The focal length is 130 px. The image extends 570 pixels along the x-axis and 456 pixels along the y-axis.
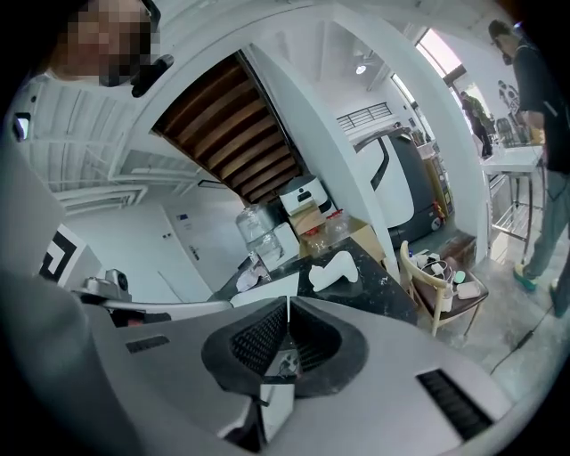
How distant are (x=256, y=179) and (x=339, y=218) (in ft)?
6.022

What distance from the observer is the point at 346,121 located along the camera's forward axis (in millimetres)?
5212

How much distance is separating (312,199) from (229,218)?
10.883ft

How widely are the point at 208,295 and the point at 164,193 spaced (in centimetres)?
236.1

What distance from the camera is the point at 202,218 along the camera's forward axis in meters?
3.071

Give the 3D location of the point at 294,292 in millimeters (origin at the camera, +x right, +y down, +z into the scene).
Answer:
(26, 243, 486)

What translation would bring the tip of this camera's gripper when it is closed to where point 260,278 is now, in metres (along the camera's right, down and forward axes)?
(-0.149, 0.233, 0.639)

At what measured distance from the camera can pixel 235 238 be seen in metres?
3.910

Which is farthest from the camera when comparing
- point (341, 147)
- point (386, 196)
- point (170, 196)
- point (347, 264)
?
point (170, 196)

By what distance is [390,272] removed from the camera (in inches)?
31.83

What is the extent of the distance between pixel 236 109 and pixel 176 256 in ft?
8.557

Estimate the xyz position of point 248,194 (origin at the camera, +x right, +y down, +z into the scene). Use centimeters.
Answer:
(-81.1, -70.9, 266.4)

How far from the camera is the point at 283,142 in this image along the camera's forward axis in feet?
6.200

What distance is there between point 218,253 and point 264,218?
6.699 ft

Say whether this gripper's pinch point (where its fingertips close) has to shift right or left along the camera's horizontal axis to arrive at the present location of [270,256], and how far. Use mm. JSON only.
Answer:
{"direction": "left", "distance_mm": 201}

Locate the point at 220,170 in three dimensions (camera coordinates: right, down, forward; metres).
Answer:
(-1.129, -0.987, 2.029)

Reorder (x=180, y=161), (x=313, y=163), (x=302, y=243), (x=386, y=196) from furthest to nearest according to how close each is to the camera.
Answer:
1. (x=180, y=161)
2. (x=313, y=163)
3. (x=302, y=243)
4. (x=386, y=196)

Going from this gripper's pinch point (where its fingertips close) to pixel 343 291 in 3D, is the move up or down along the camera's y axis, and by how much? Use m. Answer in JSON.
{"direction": "down", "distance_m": 0.130}

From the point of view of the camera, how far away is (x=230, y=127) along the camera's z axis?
1.441 metres

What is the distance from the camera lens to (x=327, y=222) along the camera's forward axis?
1294mm

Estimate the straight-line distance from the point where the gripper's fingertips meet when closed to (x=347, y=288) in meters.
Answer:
0.335

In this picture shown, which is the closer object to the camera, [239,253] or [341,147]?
[341,147]

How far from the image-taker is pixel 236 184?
228.8 centimetres

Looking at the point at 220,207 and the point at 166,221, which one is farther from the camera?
the point at 220,207

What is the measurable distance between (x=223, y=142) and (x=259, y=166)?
0.702 metres

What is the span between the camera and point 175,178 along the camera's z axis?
2106 mm

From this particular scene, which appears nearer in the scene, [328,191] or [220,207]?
[328,191]
